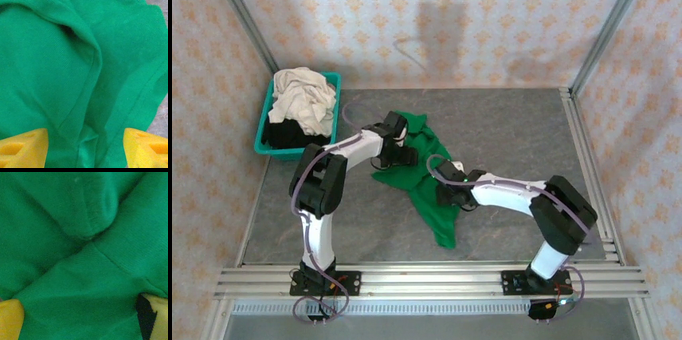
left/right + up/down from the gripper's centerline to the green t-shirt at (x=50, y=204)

left by 1.3cm / up by 5.5cm

